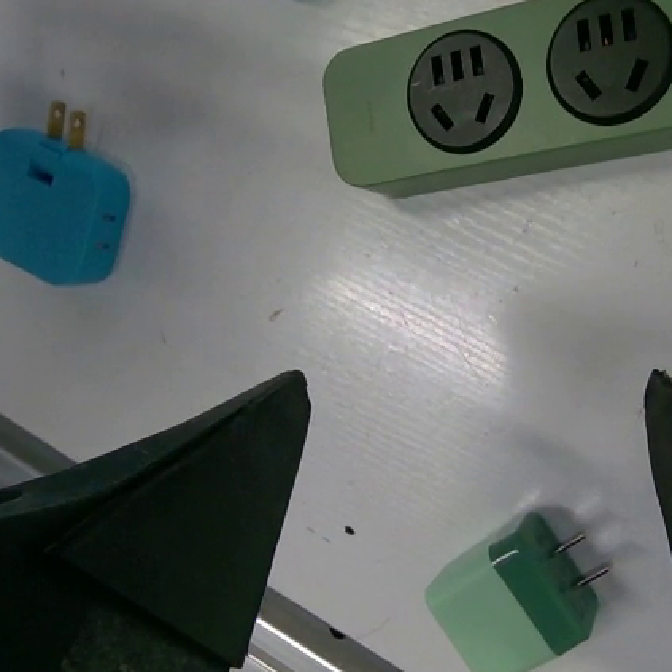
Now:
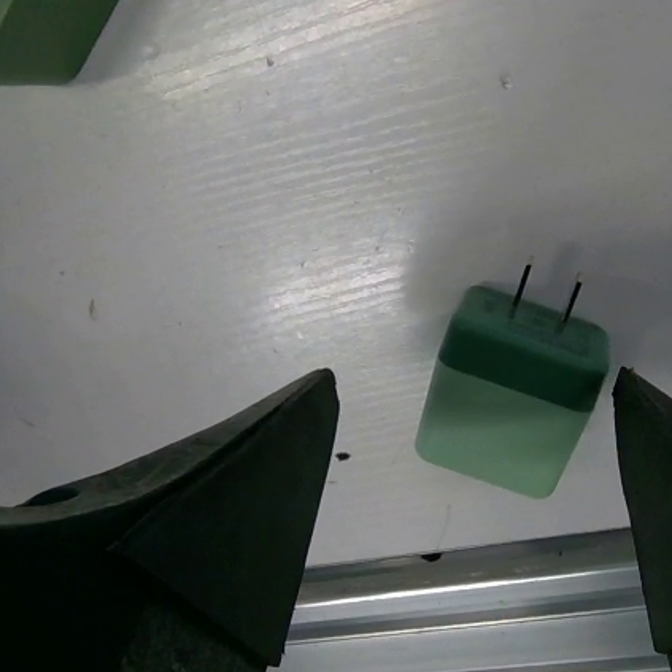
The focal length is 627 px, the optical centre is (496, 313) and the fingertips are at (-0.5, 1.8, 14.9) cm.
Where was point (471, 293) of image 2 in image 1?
[532, 517]
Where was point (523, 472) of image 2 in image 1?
[484, 659]
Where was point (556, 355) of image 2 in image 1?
[561, 604]
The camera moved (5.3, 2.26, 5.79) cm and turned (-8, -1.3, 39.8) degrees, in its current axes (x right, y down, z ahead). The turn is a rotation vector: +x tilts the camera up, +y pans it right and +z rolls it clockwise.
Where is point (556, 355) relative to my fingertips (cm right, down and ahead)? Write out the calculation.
Match in image 1: (561, 604)
Lens distortion: small
With the camera's turn undone = (561, 604) rotated by (8, 1.3, -39.8) degrees = (708, 404)
Shift in x = 708 - 556 = 152 px
Pixels from centre = 708 - 496 = 212 px
Depth = (focal length * move right - pixels from centre * move ahead) / shift = (627 * 5.3 - 212 * 5.79) / 152 = (3323.1 - 1227.48) / 152 = 2095.62 / 152 = 13.8 cm
Right of the camera = (x - centre x) * depth / focal length = (556 - 496) * 13.8 / 627 = 1.3 cm
Down from the camera = (y - centre y) * depth / focal length = (355 - 313) * 13.8 / 627 = 0.9 cm
Offset = (right, down, depth) - fingertips = (1.3, 0.9, 13.8) - (-0.5, 1.8, 14.9) = (1.8, -0.9, -1.1) cm
If I closed now, would that point be between the fingertips? maybe
